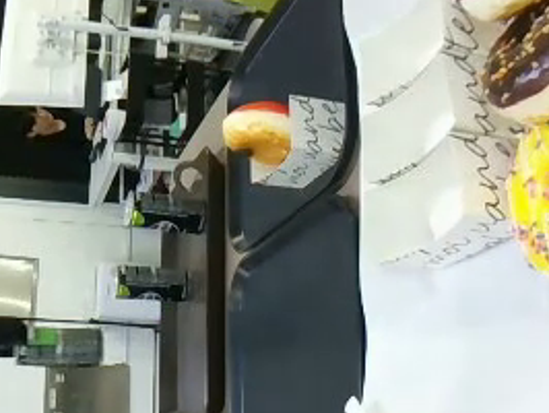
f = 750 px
**Question:** What is the direct line distance between the spot at (201, 11) and the spot at (137, 79)? (Unit: metres)
**Answer:** 0.45 metres

**Question:** depth of the spot at (201, 11)
(Unit: metres)
**Answer:** 3.43 metres

**Question:** Say the depth of the spot at (137, 79). (Unit: metres)
**Answer:** 3.32 metres

**Question:** Going by depth from the camera, is the spot at (420, 352) the nearer one relative to the spot at (356, 385)? (Y/N)
**Answer:** Y

**Question:** please estimate depth for the spot at (207, 172)
(Unit: metres)
**Answer:** 1.03 metres

**Question:** Can you see whether the spot at (60, 213) or the spot at (141, 155) is farther from the camera?
**Answer:** the spot at (60, 213)

